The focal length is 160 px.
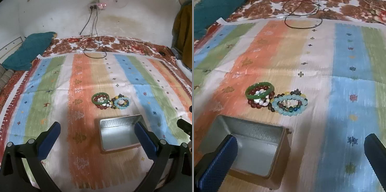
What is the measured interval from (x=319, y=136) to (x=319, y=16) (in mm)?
634

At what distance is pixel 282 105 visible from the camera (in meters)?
0.36

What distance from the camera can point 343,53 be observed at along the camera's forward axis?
1.575 ft

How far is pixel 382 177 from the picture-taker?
7.4 cm

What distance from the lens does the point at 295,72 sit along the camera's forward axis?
433 millimetres

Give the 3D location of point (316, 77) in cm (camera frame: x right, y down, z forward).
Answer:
(6.8, -4.8, 40.5)

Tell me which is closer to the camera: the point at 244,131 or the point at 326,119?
the point at 244,131

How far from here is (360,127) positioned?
11.84 inches

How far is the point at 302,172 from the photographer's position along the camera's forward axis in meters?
0.25

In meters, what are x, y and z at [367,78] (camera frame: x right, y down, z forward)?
(0.205, -0.047, 0.390)

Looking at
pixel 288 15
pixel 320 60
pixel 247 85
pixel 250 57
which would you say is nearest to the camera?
pixel 247 85

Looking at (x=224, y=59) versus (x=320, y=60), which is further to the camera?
(x=224, y=59)

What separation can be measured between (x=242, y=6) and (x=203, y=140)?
3.128 feet

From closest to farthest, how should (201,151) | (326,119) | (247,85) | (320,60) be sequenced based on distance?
(201,151)
(326,119)
(247,85)
(320,60)

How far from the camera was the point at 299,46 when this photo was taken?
0.53 m

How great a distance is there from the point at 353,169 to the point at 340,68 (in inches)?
11.01

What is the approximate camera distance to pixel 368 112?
1.066 ft

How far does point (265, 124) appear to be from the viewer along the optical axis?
0.844ft

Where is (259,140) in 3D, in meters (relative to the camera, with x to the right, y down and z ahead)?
(-0.060, 0.087, 0.300)

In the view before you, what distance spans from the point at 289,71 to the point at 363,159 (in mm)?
294

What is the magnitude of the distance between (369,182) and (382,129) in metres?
0.12

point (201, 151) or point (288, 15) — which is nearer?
point (201, 151)

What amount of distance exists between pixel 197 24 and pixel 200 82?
0.52 metres
